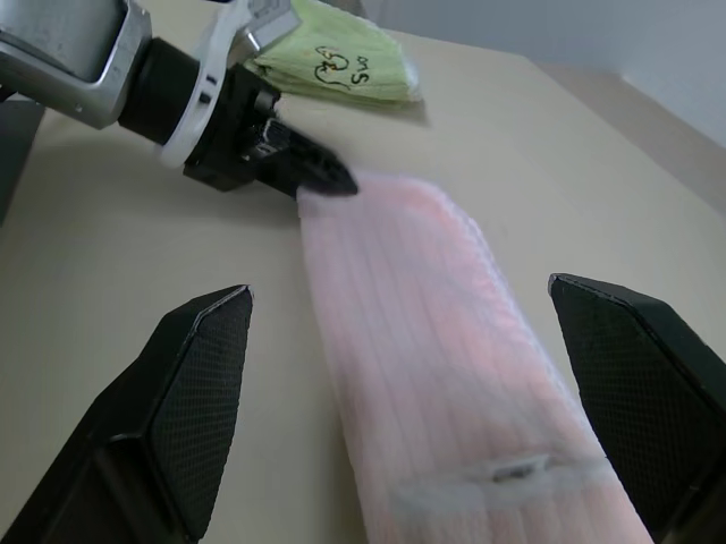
Point [408, 232] to point [285, 431], how far in inches? 5.7 inches.
Which one is deeper in the image, point [408, 232] or point [285, 431]? Point [408, 232].
What distance is there between point [337, 53] and point [69, 39] in inches? 10.0 inches.
At what distance from the camera does point [69, 39] appear in inches? 7.0 inches.
Depth estimate for point [337, 53], please. Use inches. 15.3 inches.
Could you estimate how far point [217, 418] is from the camera in inches? 3.1 inches.
